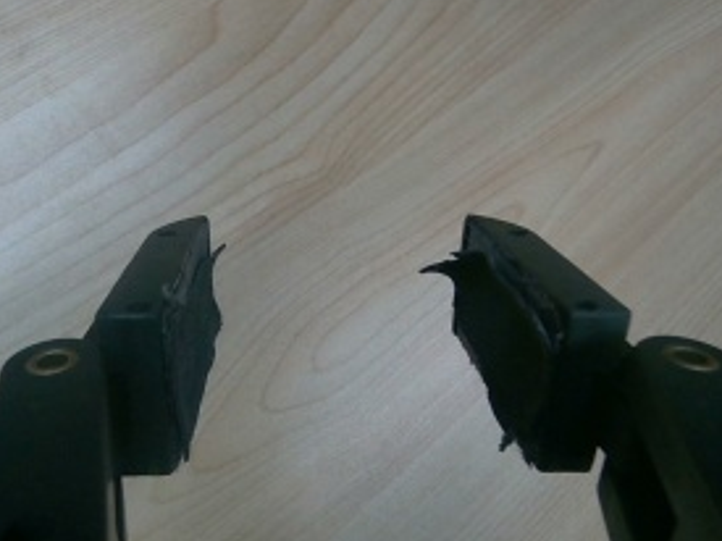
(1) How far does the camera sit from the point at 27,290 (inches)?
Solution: 6.8 inches.
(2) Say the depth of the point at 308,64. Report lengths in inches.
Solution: 8.5 inches.
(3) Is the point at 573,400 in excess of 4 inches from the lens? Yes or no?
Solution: No.
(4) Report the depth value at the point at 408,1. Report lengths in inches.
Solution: 9.2 inches.
